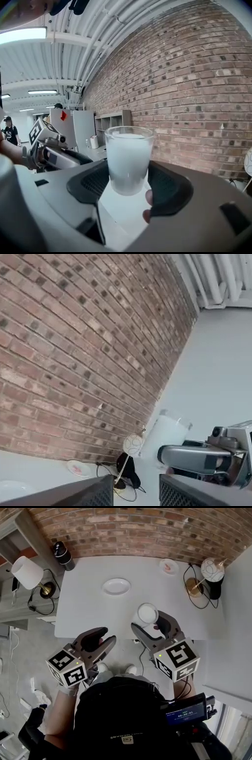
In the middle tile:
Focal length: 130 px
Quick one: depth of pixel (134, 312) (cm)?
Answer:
84.3cm
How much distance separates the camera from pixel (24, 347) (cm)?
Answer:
49.5cm
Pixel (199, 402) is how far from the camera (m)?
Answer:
0.950m
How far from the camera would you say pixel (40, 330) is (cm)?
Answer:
52.8cm
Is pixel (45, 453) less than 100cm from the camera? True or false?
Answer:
true
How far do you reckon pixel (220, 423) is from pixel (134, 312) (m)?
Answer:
0.972m
